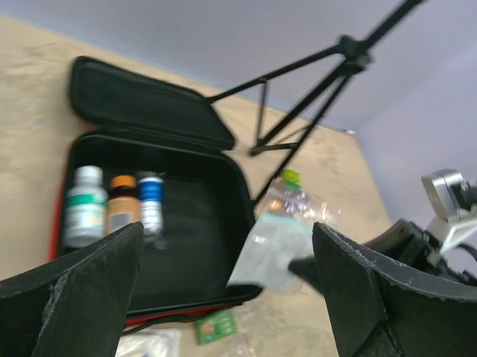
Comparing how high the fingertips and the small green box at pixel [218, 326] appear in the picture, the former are higher.
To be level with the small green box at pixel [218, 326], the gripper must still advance 3.4 cm.
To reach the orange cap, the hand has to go left.
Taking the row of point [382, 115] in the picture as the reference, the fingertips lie below it.
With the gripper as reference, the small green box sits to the left.
